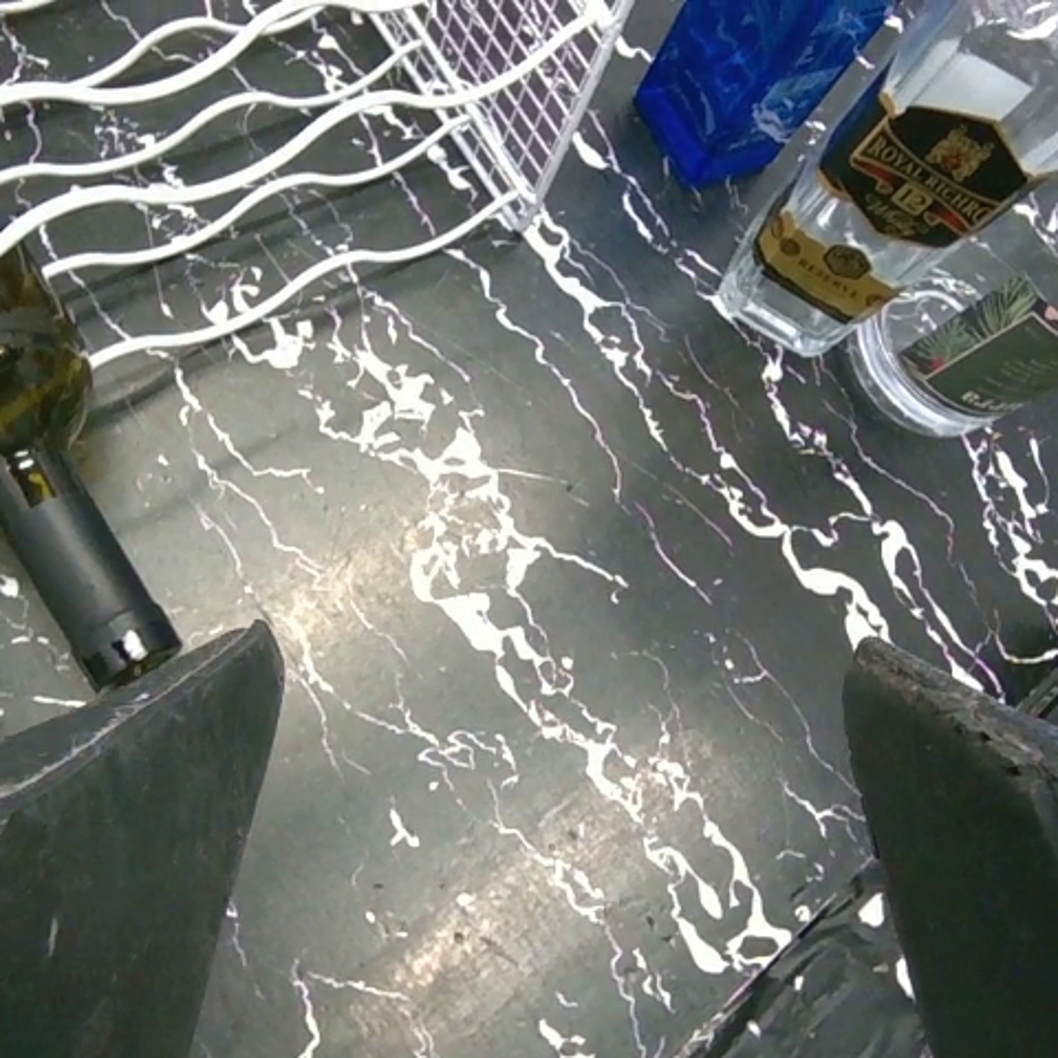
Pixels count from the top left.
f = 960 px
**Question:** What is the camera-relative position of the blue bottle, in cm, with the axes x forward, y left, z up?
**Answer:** (40.5, -7.9, 20.4)

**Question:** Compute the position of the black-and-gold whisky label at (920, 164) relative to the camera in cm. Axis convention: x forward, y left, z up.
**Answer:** (34.0, -12.6, 13.4)

